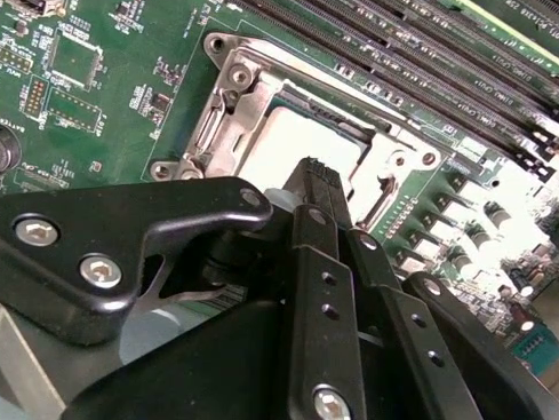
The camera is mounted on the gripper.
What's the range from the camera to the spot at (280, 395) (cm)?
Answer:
Estimated at 6.6 centimetres.
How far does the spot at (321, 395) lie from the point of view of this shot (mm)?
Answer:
65 millimetres.
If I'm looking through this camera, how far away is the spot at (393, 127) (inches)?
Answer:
6.9 inches.
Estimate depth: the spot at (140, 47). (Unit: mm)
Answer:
It's about 164 millimetres away.
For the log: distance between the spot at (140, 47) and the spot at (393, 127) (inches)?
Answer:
About 3.9 inches apart.
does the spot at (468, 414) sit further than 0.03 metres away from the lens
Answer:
Yes.
